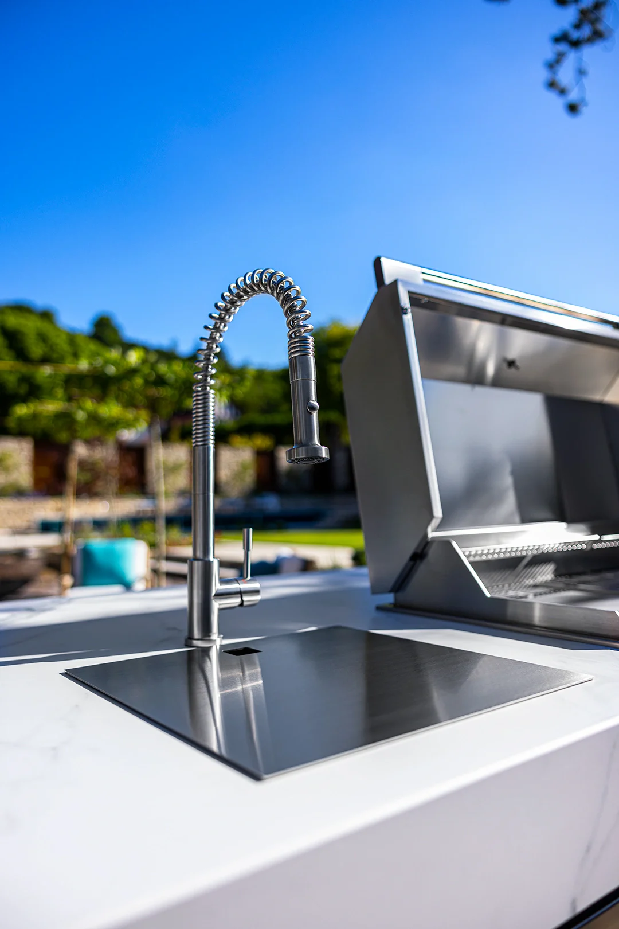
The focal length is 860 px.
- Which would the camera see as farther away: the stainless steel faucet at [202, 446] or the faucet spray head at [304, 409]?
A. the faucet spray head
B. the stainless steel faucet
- B.
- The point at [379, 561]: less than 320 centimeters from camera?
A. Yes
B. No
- A.
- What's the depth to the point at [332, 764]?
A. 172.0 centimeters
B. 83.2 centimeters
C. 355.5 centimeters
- B.
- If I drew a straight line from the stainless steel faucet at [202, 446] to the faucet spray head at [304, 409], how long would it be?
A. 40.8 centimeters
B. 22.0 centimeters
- B.
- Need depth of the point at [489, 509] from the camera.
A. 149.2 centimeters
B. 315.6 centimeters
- A.
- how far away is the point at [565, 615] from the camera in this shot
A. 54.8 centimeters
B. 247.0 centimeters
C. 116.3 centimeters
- C.
